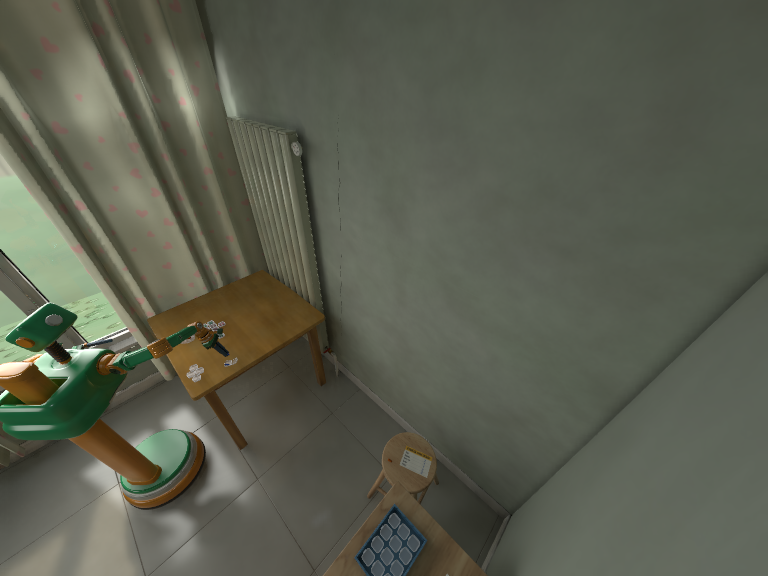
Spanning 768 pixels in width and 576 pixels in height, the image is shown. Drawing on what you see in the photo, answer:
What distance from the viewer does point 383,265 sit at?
4.578ft

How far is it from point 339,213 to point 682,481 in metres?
1.42

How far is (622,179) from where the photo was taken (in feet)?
2.12

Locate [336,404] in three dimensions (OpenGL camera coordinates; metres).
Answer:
(-0.372, -0.912, -2.194)

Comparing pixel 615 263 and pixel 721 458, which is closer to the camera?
pixel 721 458

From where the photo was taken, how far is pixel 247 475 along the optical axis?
1801mm

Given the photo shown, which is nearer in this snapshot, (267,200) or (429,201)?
(429,201)

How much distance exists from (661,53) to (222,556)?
2.53 meters

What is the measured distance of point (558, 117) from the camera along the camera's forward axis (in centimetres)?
67.7

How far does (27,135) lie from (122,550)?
2107mm

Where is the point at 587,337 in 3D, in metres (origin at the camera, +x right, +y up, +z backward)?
(0.625, -0.152, -0.860)

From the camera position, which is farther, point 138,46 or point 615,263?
point 138,46

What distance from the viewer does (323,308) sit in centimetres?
212.9

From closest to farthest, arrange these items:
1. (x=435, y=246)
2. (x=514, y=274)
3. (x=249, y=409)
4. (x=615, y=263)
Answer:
(x=615, y=263), (x=514, y=274), (x=435, y=246), (x=249, y=409)

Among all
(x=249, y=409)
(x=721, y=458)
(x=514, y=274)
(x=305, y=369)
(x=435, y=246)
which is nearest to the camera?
(x=721, y=458)

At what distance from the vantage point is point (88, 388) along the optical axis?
3.798 feet

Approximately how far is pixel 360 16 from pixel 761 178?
1.10m

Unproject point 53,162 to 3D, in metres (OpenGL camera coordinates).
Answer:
(-1.530, 0.581, -1.298)

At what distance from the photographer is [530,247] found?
859 millimetres

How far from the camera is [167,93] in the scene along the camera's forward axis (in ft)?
4.97

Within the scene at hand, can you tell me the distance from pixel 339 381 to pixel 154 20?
2412 millimetres

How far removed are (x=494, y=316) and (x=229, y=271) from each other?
6.610ft

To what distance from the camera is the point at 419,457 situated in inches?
58.81
